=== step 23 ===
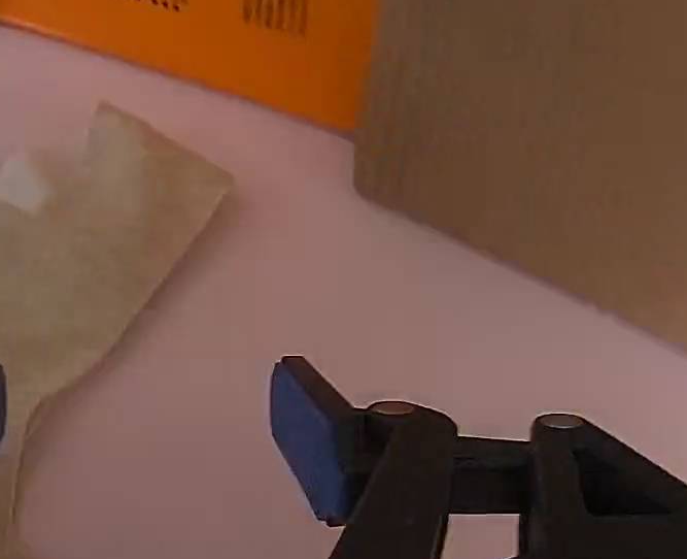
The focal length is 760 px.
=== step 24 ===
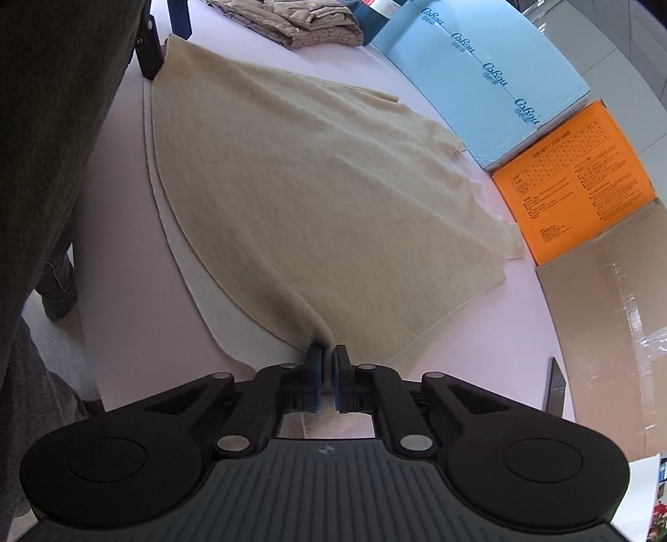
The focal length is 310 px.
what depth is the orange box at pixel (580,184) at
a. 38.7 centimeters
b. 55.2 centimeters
a.
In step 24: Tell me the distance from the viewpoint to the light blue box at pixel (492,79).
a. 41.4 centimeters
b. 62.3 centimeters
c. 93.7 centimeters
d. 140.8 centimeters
a.
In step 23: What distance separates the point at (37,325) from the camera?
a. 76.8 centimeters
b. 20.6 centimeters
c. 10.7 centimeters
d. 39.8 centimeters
b.
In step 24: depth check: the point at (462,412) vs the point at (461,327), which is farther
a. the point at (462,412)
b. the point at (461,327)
b.
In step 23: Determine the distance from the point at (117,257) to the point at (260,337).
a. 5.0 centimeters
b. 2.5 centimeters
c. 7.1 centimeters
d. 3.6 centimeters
a.
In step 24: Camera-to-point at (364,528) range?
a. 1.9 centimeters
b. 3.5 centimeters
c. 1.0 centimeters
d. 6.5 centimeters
b.
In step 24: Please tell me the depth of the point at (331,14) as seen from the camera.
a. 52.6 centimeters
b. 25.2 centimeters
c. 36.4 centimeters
c.
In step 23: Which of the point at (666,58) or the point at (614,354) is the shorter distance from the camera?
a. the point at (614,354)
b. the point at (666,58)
b.
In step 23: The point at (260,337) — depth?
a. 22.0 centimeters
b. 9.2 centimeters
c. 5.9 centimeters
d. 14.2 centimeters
a.
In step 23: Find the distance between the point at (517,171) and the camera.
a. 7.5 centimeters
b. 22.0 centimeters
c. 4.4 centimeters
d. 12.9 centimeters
b.
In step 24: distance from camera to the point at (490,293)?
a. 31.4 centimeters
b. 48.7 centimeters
a.
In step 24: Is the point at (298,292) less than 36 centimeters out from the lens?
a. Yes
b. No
a.
